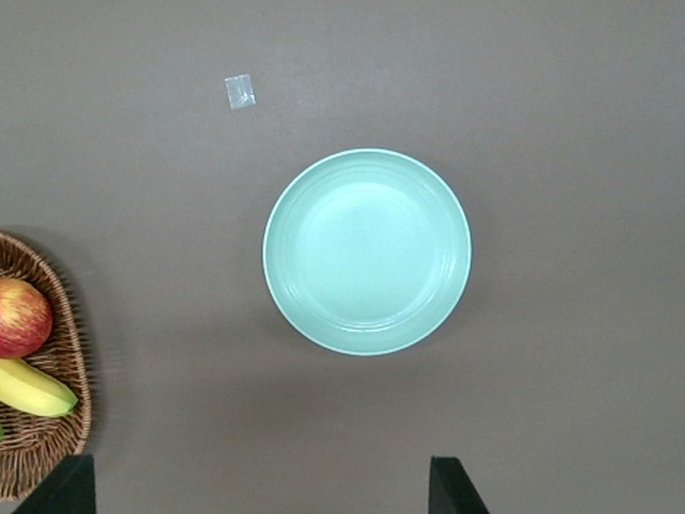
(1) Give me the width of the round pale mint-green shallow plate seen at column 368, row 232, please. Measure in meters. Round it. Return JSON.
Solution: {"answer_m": 0.20}
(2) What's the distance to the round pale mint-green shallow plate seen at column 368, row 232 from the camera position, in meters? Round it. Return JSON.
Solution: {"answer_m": 0.56}
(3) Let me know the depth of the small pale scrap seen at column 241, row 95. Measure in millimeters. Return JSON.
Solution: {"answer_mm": 547}
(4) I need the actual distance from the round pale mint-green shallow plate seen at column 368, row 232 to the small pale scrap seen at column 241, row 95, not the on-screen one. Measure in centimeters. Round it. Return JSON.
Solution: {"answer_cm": 18}
